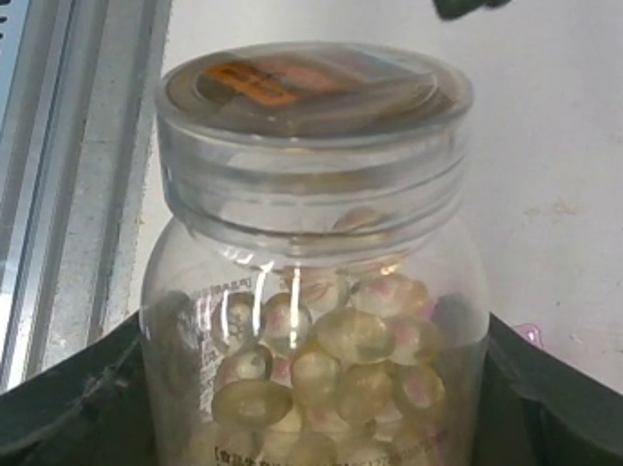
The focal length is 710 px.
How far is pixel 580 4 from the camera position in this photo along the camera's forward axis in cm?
33.9

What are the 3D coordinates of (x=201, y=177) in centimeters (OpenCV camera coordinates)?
(-1.2, -0.6, 7.9)

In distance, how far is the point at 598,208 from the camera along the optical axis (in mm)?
310

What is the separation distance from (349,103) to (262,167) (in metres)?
0.01

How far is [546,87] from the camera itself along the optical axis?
1.084 ft

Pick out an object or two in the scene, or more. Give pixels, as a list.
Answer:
- small clear bottle [315, 398]

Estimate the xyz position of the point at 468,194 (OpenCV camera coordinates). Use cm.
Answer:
(7.3, -1.8, 32.4)

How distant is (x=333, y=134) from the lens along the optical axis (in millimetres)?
73

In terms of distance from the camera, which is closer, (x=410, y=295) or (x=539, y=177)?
(x=410, y=295)

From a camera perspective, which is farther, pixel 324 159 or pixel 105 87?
pixel 105 87

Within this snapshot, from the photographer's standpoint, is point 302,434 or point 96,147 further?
point 96,147

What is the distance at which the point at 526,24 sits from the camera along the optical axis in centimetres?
34.1

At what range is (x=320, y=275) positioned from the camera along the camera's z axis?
8.0 cm

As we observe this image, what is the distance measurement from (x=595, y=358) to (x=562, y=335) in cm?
1.6

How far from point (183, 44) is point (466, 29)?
5.86 inches

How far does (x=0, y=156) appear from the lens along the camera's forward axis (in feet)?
1.25

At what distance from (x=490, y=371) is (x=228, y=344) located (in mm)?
40

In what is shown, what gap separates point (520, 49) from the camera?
0.34 metres
